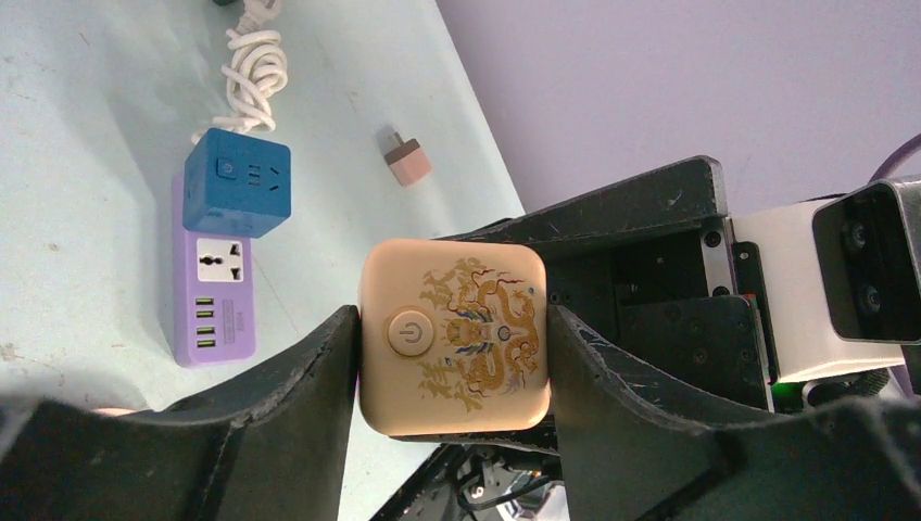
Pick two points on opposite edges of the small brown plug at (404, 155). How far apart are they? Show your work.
Physical size: about 4.9 cm
Opposite edges: (396, 143), (419, 179)
Size in the image = sqrt((419 - 396)^2 + (179 - 143)^2) = 43 px
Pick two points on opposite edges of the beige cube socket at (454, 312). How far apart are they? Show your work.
Physical size: about 5.5 cm
Opposite edges: (454, 242), (454, 432)
Size in the image = 432 - 242 = 190 px
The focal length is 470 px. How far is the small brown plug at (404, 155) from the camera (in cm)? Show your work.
Distance = focal length * physical size / size in the image = 470 * 4.9 / 43 = 53.6 cm
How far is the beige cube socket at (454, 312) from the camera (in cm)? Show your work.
Distance = focal length * physical size / size in the image = 470 * 5.5 / 190 = 13.6 cm
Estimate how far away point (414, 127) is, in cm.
60.0
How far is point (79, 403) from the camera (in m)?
0.30
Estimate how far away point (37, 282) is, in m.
0.30
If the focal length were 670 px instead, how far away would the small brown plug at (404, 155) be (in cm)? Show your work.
Distance = focal length * physical size / size in the image = 670 * 4.9 / 43 = 76.3 cm
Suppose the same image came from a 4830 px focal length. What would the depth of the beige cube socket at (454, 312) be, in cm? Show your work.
Distance = focal length * physical size / size in the image = 4830 * 5.5 / 190 = 139.8 cm
